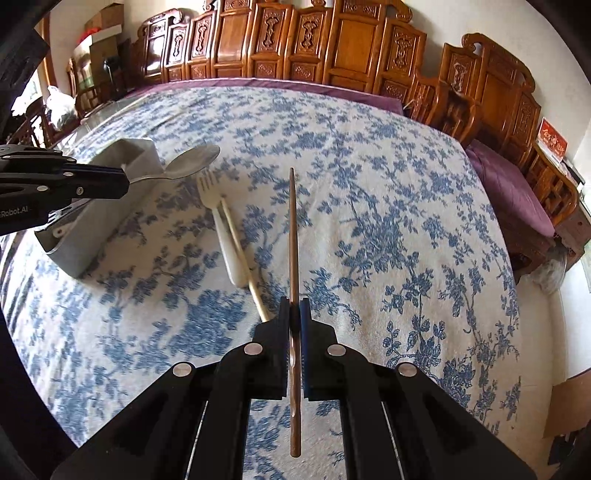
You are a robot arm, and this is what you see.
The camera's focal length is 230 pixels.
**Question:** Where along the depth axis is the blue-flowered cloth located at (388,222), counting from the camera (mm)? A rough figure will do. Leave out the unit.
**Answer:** 249

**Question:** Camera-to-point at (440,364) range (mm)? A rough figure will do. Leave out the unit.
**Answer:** 156

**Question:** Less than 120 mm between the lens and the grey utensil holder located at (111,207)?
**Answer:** no

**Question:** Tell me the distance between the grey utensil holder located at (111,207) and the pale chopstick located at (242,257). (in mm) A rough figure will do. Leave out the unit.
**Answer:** 179

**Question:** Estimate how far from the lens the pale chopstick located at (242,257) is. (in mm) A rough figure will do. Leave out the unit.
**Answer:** 210

